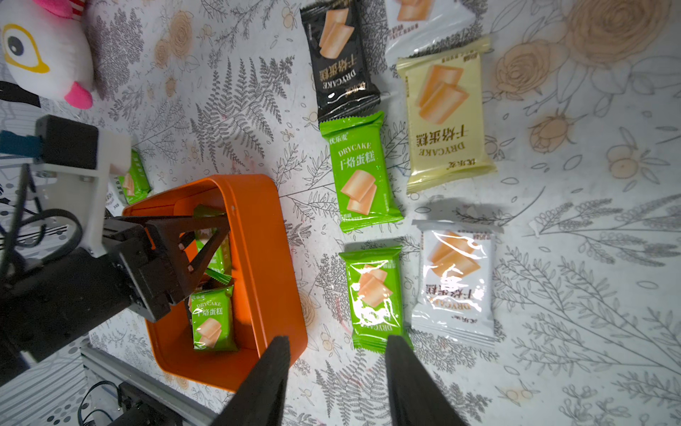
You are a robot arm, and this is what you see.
**Which is the closer of the two, point (392, 355) or point (564, 181)?
Options: point (392, 355) | point (564, 181)**
point (392, 355)

**Which is the closer of the two, point (409, 319) or point (474, 277)?
Options: point (409, 319) | point (474, 277)**
point (474, 277)

**How far from the camera would you say point (564, 260) is?
Options: 2.8 inches | 11.4 inches | 22.9 inches | 5.7 inches**
5.7 inches

**Depth estimate for point (453, 236), please.
Options: 10.5 inches | 3.5 inches | 6.1 inches**
6.1 inches

**Let me know the depth of point (408, 110).
Options: 6.2 inches | 4.3 inches**
6.2 inches

**What's the spatial distance between point (474, 277) and point (409, 319)?
Options: 2.5 inches | 1.7 inches | 1.1 inches**
2.5 inches

